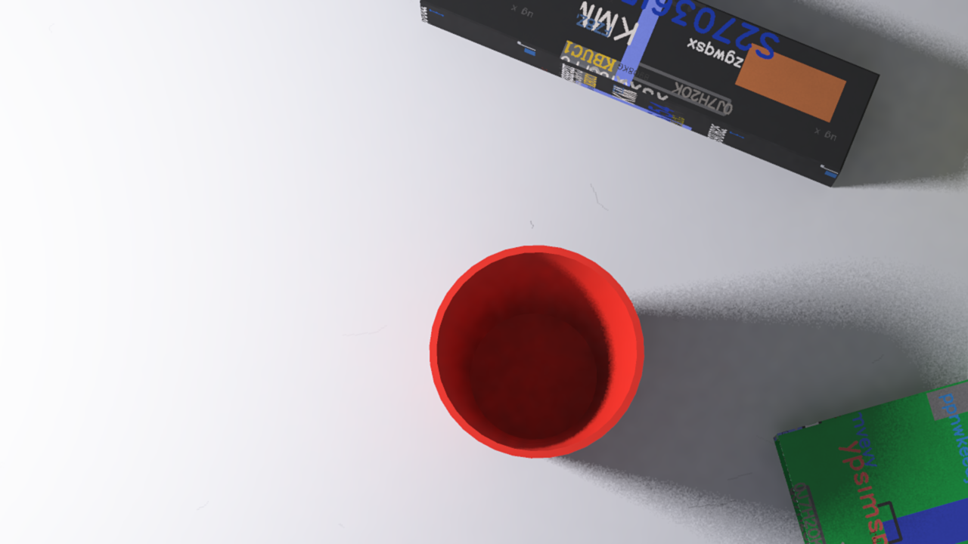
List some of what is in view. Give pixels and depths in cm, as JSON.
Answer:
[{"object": "cup", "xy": [536, 351], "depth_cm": 141.0}]

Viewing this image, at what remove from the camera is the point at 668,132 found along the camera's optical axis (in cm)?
142.7

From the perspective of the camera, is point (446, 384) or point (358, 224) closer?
point (446, 384)

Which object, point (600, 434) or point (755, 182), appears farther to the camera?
point (755, 182)

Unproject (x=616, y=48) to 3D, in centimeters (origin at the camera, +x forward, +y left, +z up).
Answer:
(139.1, -5.7, 9.6)

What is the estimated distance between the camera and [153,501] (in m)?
1.41

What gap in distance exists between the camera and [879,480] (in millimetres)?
1385

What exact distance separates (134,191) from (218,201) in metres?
0.04

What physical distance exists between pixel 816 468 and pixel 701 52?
7.29 inches

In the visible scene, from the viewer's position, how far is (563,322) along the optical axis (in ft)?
4.63

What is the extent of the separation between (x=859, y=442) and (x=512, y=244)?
0.17m

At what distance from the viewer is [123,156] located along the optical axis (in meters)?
1.43

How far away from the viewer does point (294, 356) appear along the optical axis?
1.41m

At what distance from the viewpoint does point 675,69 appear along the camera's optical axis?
1.39 metres

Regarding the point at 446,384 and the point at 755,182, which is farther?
the point at 755,182

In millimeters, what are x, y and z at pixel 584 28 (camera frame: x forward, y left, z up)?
(1392, -43, 105)

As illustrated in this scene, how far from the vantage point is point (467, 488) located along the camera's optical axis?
1.41 metres

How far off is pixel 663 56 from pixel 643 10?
2.2 centimetres
